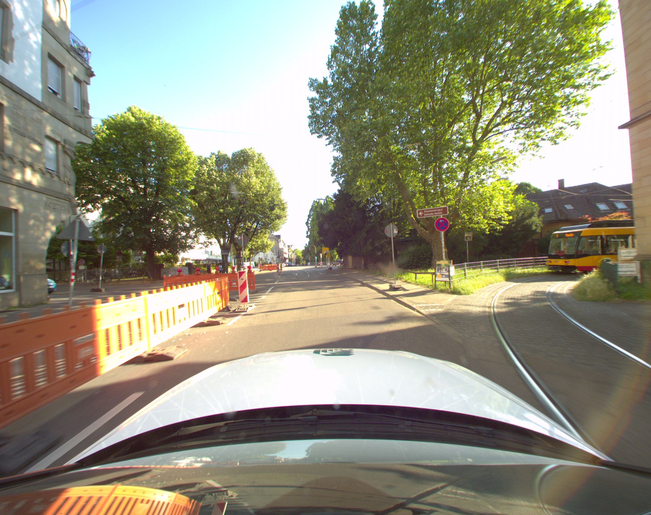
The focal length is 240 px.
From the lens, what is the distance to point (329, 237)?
3232 cm

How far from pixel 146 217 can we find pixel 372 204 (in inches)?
918

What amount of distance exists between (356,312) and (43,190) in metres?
14.4

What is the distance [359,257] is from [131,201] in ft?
77.4

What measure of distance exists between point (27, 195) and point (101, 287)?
10925 millimetres

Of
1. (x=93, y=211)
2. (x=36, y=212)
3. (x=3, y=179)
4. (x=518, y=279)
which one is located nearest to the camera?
(x=3, y=179)

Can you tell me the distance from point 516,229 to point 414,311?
23.4m

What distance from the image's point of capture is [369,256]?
100.0ft

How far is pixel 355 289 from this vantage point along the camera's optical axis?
11687 mm

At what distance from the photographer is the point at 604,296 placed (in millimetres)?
7094

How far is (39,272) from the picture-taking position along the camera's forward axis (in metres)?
10.3

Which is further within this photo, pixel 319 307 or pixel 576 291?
pixel 576 291

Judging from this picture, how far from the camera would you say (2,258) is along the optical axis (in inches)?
376

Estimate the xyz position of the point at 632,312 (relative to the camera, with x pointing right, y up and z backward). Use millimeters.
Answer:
(6674, -1227, -5383)

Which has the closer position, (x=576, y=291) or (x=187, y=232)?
(x=576, y=291)

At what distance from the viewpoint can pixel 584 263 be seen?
15.5 m

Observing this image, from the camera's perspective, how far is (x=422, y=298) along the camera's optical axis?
26.8ft

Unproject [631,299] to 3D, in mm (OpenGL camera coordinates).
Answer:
(8199, -1160, -6622)

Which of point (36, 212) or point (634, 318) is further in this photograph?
point (36, 212)

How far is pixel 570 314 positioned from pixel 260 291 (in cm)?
1172

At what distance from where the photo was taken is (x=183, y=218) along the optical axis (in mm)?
24072

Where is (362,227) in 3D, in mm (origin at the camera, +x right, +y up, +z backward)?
(3759, 3282, -28232)

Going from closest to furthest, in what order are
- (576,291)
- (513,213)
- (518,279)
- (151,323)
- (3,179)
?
(151,323) → (576,291) → (3,179) → (518,279) → (513,213)
